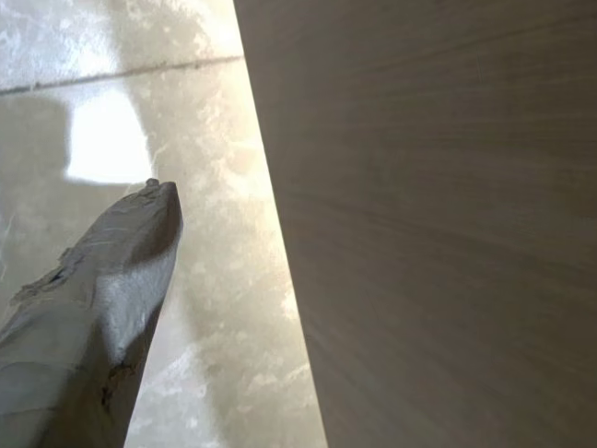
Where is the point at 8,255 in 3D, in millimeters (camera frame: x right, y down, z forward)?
(-226, 25, 493)

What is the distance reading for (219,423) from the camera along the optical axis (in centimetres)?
55.9

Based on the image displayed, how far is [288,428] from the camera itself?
0.58 meters

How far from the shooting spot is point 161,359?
0.54 meters

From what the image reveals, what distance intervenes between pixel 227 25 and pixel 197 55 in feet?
0.12

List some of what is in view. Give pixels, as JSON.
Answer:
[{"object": "drawer", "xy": [451, 274]}]

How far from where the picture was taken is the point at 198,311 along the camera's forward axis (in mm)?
540

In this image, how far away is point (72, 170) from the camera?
496 mm

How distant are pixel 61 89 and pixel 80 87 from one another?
0.046 ft

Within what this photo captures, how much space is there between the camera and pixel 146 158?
1.673 feet

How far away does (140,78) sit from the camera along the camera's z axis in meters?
0.50

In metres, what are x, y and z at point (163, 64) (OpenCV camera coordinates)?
(-0.108, -0.130, 0.503)

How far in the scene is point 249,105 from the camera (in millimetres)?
526

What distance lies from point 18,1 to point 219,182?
199 mm
